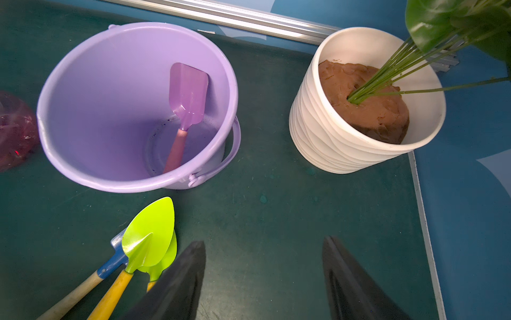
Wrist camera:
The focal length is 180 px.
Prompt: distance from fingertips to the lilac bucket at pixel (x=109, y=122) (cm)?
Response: Roughly 30.4 centimeters.

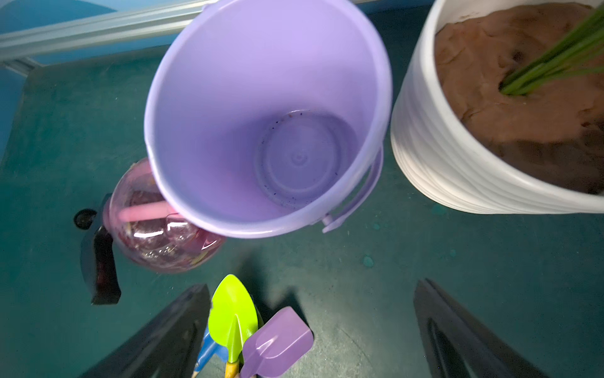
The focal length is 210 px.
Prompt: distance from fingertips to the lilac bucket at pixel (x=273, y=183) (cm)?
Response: Roughly 25.5 centimeters.

